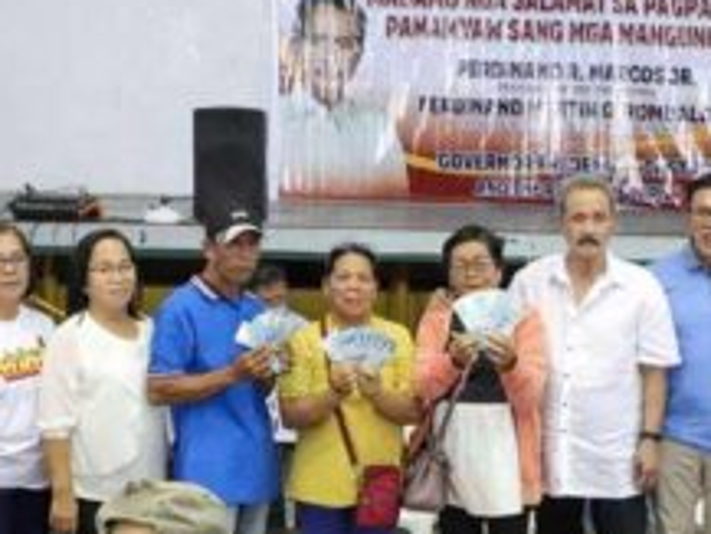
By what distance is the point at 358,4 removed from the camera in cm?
897

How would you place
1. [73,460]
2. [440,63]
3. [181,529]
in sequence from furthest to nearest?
1. [440,63]
2. [73,460]
3. [181,529]

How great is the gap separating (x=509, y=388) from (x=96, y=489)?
120 cm

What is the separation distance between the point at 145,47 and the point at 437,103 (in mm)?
2365

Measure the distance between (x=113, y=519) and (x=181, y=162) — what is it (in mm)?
8468

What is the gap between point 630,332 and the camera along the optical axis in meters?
4.32

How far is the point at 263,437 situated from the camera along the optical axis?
437 centimetres

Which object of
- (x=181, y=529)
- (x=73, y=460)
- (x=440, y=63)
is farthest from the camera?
(x=440, y=63)

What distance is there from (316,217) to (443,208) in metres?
1.09

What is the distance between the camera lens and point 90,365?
4.27 metres

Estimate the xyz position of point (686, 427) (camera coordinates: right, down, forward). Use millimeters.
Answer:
(1000, 485, 4377)

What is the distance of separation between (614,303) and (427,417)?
648 mm

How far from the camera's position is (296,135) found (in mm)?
9116

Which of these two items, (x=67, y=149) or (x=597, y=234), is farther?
(x=67, y=149)

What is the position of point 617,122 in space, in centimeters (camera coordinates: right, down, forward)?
(161, -89, 903)

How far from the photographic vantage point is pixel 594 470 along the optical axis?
4.32 meters

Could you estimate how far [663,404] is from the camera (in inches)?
172

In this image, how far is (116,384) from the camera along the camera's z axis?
4269mm

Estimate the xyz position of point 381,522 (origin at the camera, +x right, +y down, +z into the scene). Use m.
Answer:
(0.08, 0.74, 4.27)

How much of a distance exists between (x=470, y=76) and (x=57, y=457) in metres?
5.39

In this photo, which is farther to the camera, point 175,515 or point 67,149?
point 67,149

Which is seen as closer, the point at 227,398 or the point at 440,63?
the point at 227,398

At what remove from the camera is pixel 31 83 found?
34.6 feet
